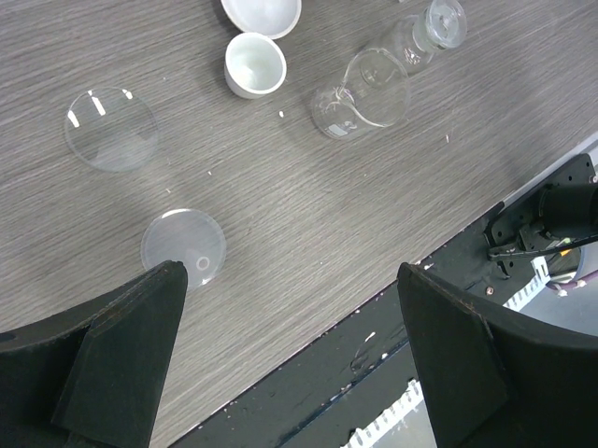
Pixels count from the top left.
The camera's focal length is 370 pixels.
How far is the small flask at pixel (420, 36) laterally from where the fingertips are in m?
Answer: 0.097 metres to the right.
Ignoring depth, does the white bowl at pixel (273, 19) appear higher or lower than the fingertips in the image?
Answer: Higher.
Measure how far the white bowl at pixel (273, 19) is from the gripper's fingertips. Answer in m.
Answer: About 0.236 metres.
